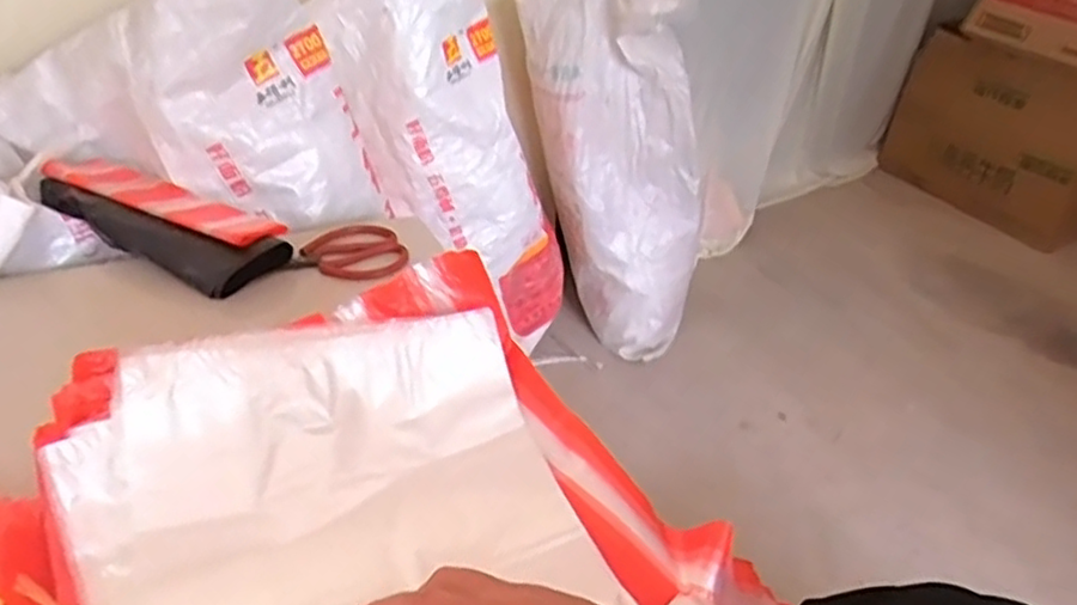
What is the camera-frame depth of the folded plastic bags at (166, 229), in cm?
89.8
